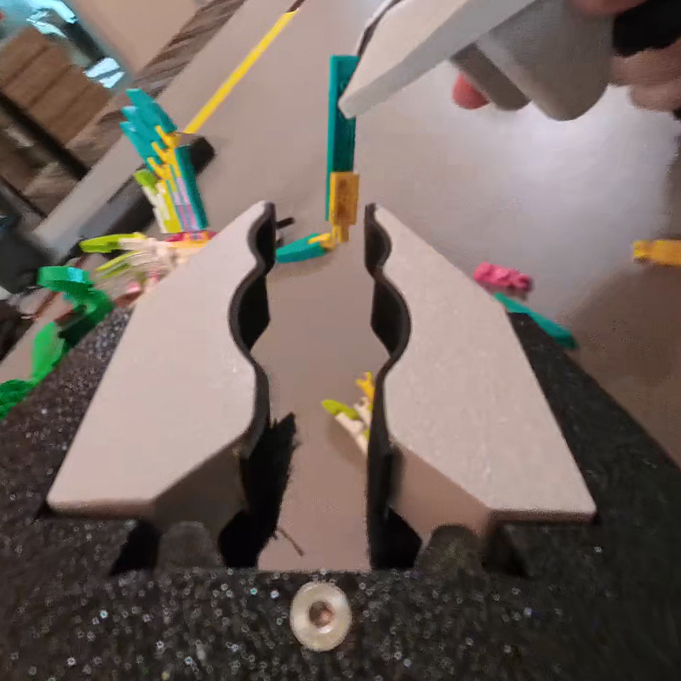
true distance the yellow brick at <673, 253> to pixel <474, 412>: 14 centimeters
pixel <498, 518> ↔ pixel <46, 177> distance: 411 centimeters
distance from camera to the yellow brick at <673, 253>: 17 centimeters
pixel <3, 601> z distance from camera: 6 centimeters
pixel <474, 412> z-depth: 8 centimeters
